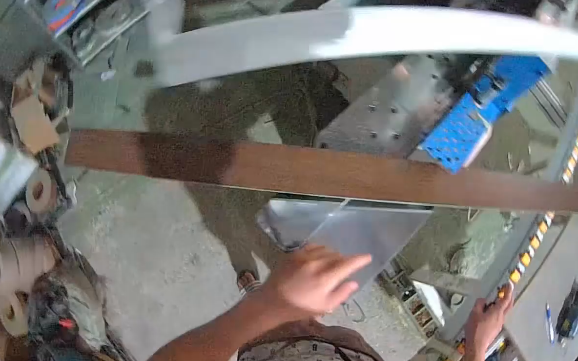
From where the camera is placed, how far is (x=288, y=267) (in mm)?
365

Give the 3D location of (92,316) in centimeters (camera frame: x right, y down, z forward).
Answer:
(-99.4, 67.7, 115.8)

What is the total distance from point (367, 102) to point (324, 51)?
0.46 meters

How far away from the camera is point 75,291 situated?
114.8 centimetres

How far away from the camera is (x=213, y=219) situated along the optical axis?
1.45 m

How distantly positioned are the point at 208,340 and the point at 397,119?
515 millimetres

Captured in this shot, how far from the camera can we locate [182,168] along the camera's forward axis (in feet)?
1.63

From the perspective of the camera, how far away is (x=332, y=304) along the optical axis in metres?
0.37

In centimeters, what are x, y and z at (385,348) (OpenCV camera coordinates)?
(47.9, 86.7, 131.6)

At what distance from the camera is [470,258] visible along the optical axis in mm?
1361

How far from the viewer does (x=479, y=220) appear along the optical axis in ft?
4.67

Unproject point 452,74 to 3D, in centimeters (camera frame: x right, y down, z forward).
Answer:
(37.2, -24.4, 58.9)

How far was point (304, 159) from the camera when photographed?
538 millimetres

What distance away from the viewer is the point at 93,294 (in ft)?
3.98

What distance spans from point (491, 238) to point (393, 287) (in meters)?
0.66
